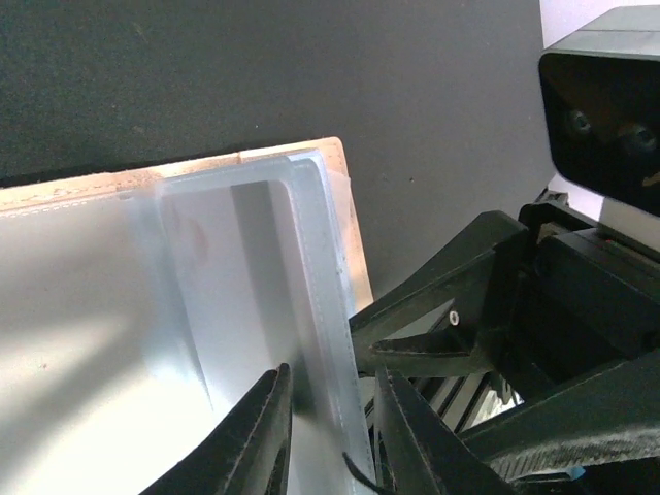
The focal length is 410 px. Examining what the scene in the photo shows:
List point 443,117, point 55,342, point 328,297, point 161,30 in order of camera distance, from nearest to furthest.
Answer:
1. point 328,297
2. point 55,342
3. point 161,30
4. point 443,117

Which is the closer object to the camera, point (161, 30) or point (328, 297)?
point (328, 297)

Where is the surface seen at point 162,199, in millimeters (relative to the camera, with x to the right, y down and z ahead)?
(-47, -14, 114)

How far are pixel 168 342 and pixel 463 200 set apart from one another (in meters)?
0.24

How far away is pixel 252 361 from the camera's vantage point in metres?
0.10

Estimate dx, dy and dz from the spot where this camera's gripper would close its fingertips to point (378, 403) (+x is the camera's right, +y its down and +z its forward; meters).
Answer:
(0.010, 0.000, -0.007)

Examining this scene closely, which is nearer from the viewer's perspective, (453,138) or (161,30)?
(161,30)

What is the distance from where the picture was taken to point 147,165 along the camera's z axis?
0.386 feet

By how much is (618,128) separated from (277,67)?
0.12 meters

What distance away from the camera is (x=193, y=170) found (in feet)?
0.41

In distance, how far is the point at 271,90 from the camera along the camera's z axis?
0.15 meters

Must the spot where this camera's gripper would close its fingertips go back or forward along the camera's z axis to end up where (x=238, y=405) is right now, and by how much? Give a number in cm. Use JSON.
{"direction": "back", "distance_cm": 2.4}

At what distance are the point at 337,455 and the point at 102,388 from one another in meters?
0.06

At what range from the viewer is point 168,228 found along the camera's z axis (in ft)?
0.37

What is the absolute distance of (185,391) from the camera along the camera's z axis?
0.395 feet

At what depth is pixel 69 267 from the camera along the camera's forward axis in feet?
0.33

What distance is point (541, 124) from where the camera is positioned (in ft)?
1.61

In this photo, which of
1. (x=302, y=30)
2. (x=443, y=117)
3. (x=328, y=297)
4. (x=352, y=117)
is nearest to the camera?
(x=328, y=297)

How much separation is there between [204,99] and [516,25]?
40.5 centimetres

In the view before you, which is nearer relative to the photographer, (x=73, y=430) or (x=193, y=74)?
(x=73, y=430)

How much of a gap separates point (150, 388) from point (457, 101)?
27.2cm

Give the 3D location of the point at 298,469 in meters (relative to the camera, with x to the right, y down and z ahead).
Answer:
(-0.008, 0.055, 0.101)

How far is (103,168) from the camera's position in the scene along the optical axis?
0.11m

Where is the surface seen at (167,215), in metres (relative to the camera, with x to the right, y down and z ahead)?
(-0.046, -0.010, 0.113)

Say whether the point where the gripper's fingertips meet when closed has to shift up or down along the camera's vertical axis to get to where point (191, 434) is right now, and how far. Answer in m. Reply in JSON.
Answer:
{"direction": "down", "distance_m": 0.022}

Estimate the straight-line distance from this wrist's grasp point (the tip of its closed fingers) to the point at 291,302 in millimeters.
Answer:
29
